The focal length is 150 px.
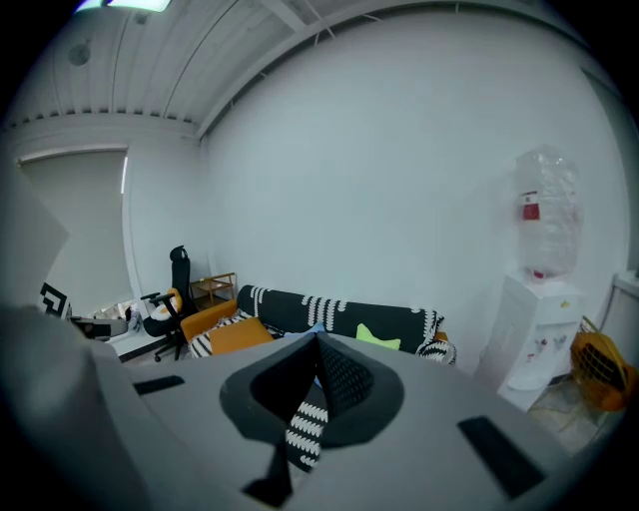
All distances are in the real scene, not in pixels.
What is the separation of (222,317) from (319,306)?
0.90 metres

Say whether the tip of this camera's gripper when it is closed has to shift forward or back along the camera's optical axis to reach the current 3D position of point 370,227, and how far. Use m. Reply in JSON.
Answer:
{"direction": "forward", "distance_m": 0.618}

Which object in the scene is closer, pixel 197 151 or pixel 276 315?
pixel 276 315

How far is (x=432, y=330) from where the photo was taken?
1.826 ft

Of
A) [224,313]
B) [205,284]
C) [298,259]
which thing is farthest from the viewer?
[205,284]

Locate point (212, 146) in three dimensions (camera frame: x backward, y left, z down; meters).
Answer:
(-1.497, 1.422, -1.539)

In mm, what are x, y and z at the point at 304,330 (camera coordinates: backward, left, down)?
(-925, 91, 454)

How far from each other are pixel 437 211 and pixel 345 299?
0.66 m

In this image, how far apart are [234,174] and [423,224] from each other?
5.331 feet

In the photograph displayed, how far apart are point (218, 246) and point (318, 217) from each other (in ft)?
4.55

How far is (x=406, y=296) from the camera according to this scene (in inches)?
26.74

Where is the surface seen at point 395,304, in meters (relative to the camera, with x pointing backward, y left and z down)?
(-0.713, -0.400, 0.228)

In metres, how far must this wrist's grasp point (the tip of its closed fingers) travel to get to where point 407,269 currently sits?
0.71

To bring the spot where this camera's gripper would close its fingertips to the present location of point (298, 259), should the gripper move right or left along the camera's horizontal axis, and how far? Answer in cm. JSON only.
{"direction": "left", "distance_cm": 12.6}

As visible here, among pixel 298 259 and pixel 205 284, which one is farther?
pixel 205 284

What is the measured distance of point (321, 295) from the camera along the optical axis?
942 mm

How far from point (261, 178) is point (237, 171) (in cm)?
42.5

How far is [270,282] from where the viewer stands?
3.894ft

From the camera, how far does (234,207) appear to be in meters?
1.32

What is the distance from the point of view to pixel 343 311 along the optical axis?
80.6 cm

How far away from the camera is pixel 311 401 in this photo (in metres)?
0.49

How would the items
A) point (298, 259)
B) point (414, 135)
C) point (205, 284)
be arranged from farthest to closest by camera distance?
1. point (205, 284)
2. point (298, 259)
3. point (414, 135)

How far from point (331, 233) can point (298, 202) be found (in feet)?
1.03

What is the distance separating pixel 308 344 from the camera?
0.310 ft

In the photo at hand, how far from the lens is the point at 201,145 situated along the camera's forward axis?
154.0 centimetres

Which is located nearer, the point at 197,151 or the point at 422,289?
the point at 422,289

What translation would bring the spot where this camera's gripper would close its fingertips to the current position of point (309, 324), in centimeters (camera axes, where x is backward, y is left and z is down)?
(-80.0, 5.0, 35.1)
